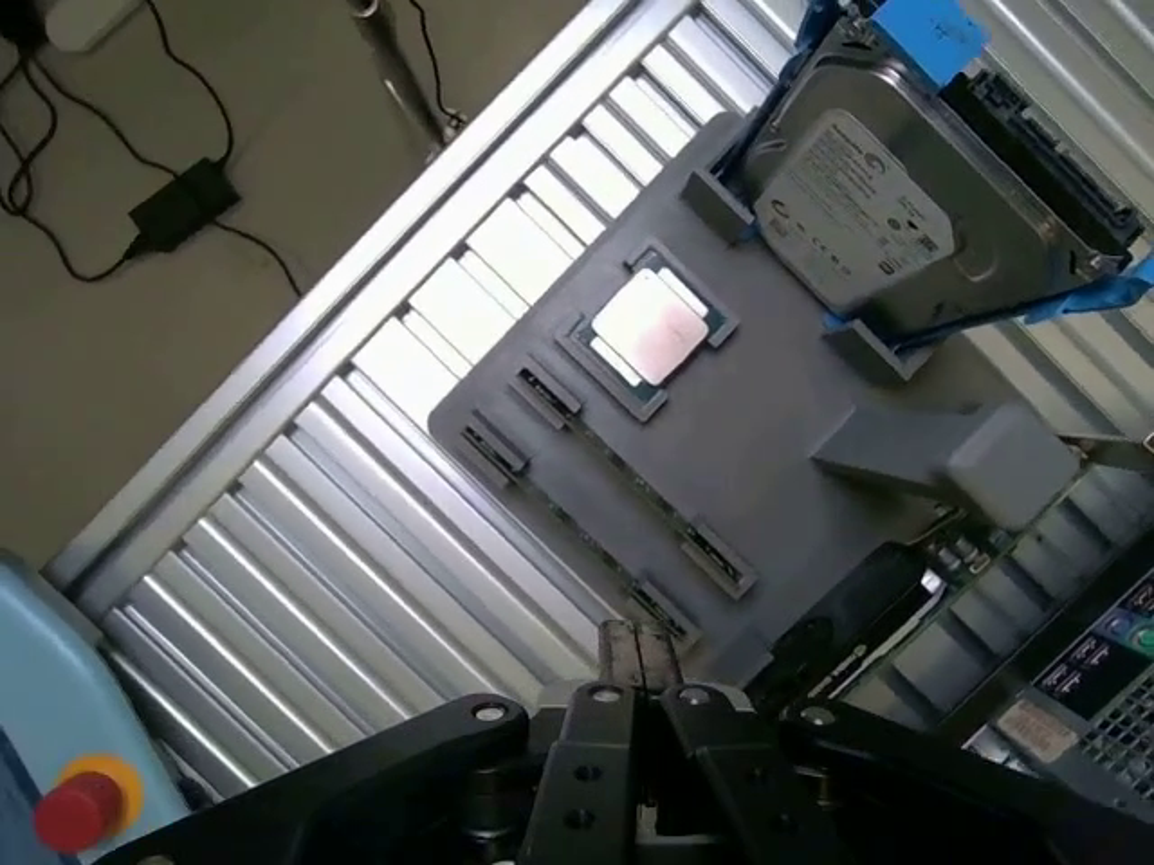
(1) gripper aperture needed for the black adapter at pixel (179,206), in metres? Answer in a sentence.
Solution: The width of the black adapter at pixel (179,206) is 0.093 m.
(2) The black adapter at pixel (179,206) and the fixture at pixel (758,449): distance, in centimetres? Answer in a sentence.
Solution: The distance separating the black adapter at pixel (179,206) and the fixture at pixel (758,449) is roughly 123.5 cm.
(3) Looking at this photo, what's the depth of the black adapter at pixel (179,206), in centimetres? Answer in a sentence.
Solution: The estimated depth of the black adapter at pixel (179,206) from the camera is 121.0 cm.
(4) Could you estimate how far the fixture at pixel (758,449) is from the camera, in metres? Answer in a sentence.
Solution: Seen from the camera, the fixture at pixel (758,449) lies at a depth of 0.332 m.
